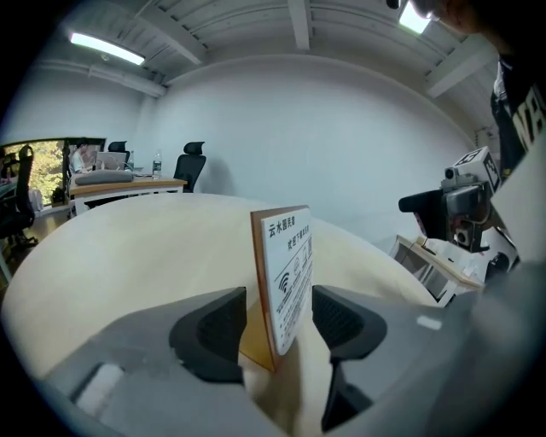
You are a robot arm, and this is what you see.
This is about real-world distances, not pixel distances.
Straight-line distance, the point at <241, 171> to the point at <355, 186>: 1.3 metres.
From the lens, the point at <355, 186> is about 1.2 metres away.
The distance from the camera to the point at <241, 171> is 1.5 metres.
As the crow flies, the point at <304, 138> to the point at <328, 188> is 0.6 metres.
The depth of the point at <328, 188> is 1.3 metres.
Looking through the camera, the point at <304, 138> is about 1.2 metres away.
